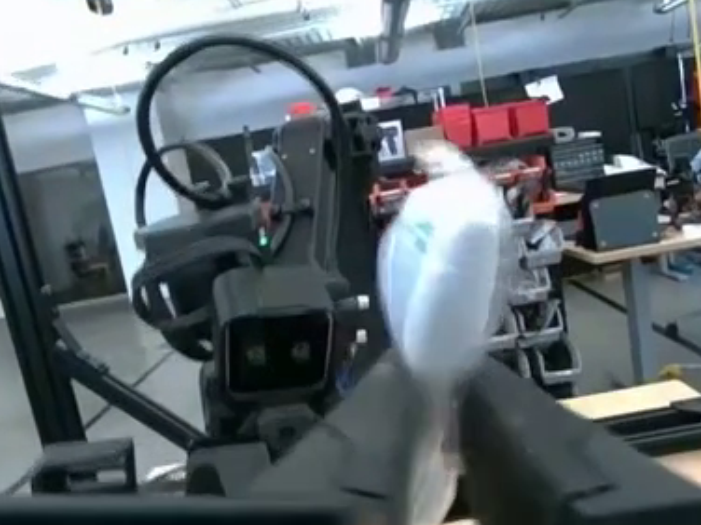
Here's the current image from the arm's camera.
the surface at x=502, y=56 depth value: 4.62 m
the surface at x=511, y=144 range from camera: 2.17 m
the surface at x=69, y=45 depth estimate: 4.34 m
depth reading for the surface at x=601, y=397: 0.77 m
the surface at x=82, y=235 z-depth: 4.71 m
the surface at x=84, y=211 distance from viewpoint: 4.70 m
